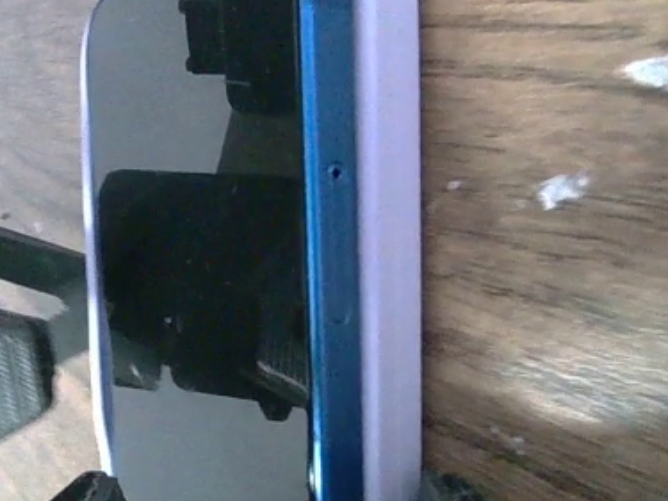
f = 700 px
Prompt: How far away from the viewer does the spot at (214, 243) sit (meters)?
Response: 0.099 meters

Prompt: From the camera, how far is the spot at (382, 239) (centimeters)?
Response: 8.6 centimeters

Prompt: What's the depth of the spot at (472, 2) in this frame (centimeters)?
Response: 8.9 centimeters

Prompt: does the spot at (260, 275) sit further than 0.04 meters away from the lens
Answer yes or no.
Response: Yes

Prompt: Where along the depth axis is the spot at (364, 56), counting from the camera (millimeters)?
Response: 84 millimeters

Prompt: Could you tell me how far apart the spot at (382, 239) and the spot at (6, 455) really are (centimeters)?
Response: 19.6 centimeters

